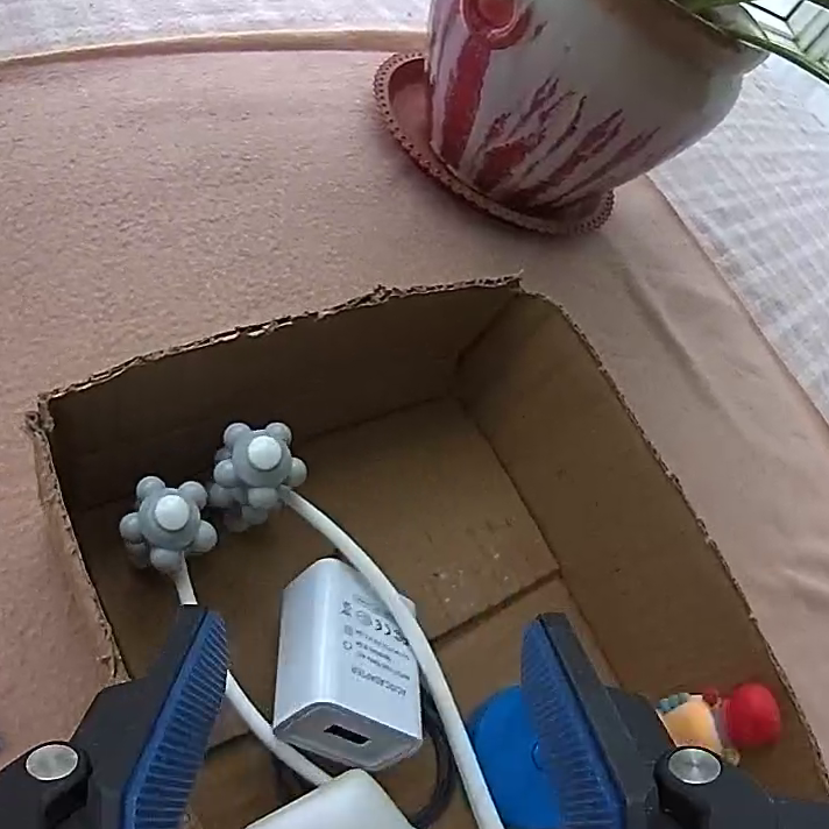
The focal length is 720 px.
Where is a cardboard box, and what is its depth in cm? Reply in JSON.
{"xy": [463, 431], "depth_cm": 26.2}
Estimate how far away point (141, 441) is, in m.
0.191
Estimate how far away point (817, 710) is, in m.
0.277
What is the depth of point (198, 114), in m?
0.305
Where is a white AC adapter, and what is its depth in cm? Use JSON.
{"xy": [347, 688], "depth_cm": 16.2}
